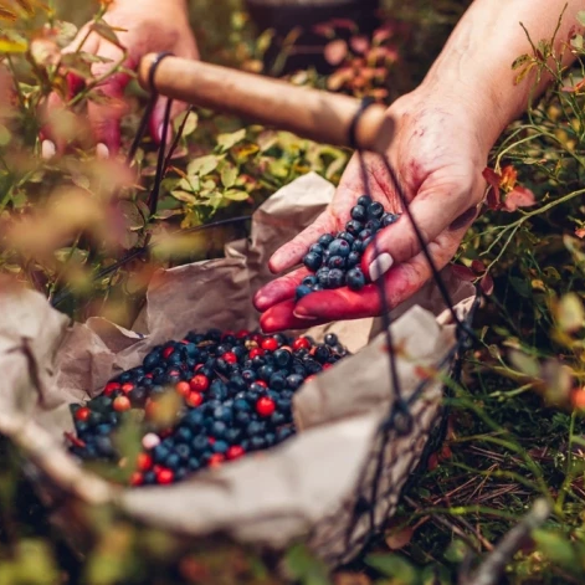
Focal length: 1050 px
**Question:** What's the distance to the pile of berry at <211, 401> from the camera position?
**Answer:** about 26.2 inches

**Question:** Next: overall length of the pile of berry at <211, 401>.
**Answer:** about 7.5 inches

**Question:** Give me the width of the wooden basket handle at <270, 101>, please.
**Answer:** about 1.0 inches

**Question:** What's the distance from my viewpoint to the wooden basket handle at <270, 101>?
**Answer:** about 23.1 inches

